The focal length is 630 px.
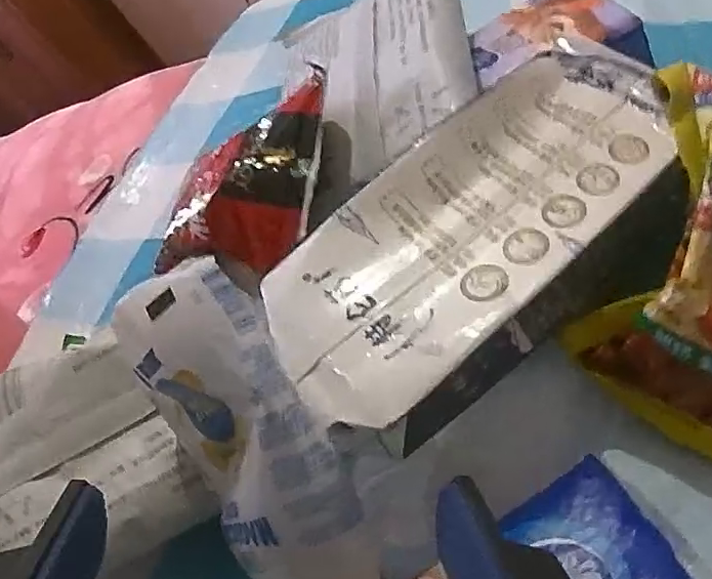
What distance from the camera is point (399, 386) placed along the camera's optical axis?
0.136m

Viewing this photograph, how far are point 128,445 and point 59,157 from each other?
74.8 centimetres

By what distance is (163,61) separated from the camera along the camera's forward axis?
2.083m

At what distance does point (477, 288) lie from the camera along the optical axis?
147 millimetres

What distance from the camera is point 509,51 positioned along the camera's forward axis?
228mm

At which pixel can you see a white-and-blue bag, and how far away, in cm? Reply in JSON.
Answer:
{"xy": [284, 473], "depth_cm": 13.0}

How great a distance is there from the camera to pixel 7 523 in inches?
5.97

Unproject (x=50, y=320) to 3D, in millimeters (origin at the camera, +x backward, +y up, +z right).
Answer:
(-326, -16, -171)

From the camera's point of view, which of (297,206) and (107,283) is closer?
(297,206)

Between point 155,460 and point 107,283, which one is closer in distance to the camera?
point 155,460

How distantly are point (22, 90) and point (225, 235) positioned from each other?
2.232 metres

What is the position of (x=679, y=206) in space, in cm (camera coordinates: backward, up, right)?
(-15.0, 2.3, 8.6)

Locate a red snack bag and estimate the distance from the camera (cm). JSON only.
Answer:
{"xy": [263, 184], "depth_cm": 21.3}

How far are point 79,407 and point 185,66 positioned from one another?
26.98 inches

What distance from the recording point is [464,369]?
0.139 metres

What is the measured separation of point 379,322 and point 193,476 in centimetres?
6.4

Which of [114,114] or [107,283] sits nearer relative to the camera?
[107,283]

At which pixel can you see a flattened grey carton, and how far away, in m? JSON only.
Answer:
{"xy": [478, 266], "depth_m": 0.150}

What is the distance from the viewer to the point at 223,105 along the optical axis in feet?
1.247

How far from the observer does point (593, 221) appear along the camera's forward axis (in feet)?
0.490
